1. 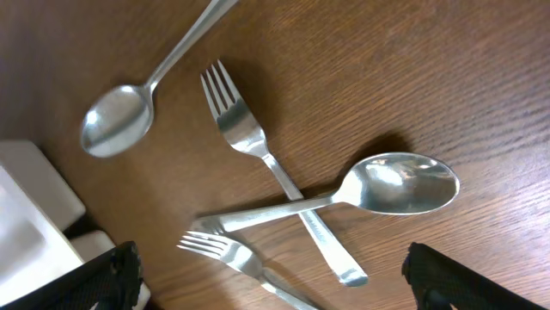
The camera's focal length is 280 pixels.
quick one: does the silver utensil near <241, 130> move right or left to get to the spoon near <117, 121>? Left.
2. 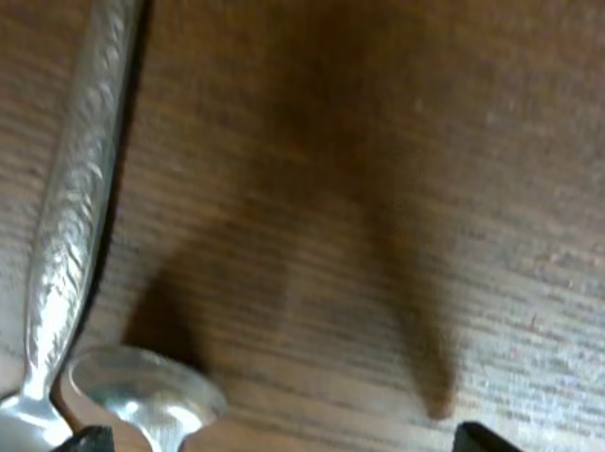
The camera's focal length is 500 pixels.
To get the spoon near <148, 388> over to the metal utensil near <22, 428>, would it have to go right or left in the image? Left.
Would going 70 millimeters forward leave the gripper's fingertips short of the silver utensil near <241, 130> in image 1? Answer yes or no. Yes.
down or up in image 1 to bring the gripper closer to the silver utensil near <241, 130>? Up.
